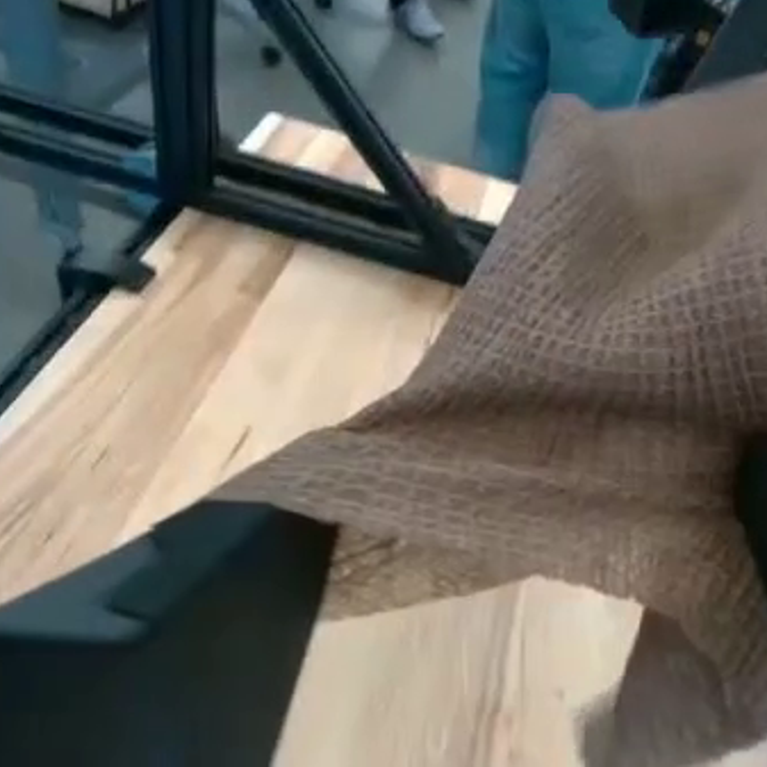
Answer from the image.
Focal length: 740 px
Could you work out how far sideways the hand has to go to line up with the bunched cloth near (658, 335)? 1.4cm to the right
